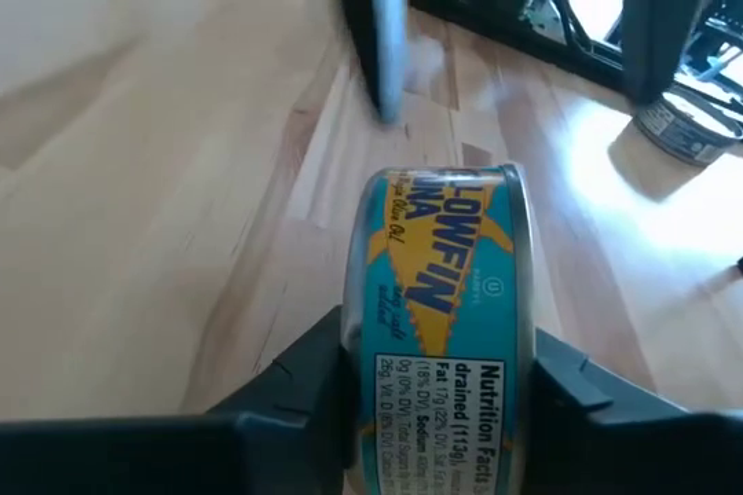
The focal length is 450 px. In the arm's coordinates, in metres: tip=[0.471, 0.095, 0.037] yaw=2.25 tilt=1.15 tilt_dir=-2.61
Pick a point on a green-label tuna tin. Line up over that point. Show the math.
Green-label tuna tin: pixel (436, 329)
Where the gripper would land: (425, 326)
Error right in the image ≈ -0.009 m, ignoring height (the point only appears right of the landing spot because of the viewpoint)
Error up in the image ≈ -0.019 m
Image right, in the arm's axes = (cos(yaw), sin(yaw)) = (cos(2.25), sin(2.25)) = (-0.628, 0.778)
Image up, in the arm's axes = (-sin(yaw), cos(yaw)) = (-0.778, -0.628)
Move = error right · image right + error up · image up = -0.009 · (-0.628, 0.778) + (-0.019) · (-0.778, -0.628) = (0.020, 0.005) m
Goal = tip + move = (0.471, 0.095) + (0.020, 0.005) = (0.491, 0.100) m
Length of the move = √(0.020² + 0.005²) = 0.021 m
Lined up before moving (within 0.02 m)? 0.021 ≥ 0.02, so no
